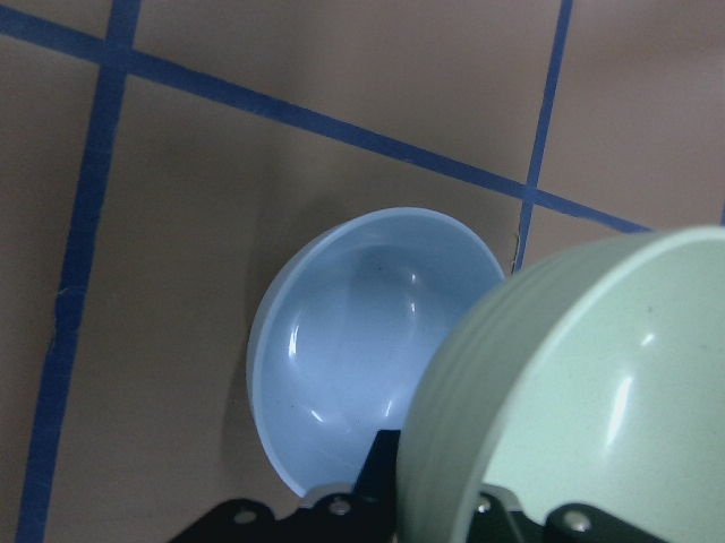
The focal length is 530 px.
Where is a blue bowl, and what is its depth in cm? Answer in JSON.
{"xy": [363, 338], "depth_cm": 27.0}
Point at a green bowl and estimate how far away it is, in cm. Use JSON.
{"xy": [589, 397], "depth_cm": 16.2}
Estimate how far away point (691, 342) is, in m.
0.156
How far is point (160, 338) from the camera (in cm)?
22.7
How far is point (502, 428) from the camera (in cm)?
9.6
